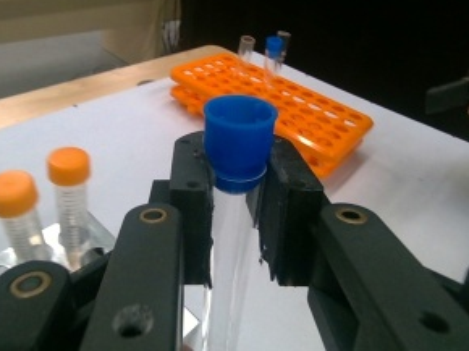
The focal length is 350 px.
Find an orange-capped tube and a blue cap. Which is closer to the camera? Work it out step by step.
Orange-capped tube: pixel (12, 194), depth ≈ 15.4 cm
Blue cap: pixel (235, 160), depth ≈ 9.1 cm
Compare the depths: 9.1 < 15.4
Closer: blue cap
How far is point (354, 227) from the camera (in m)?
0.07
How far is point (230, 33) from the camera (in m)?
1.46
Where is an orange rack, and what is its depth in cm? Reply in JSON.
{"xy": [324, 126], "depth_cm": 39.7}
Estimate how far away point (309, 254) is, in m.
0.08
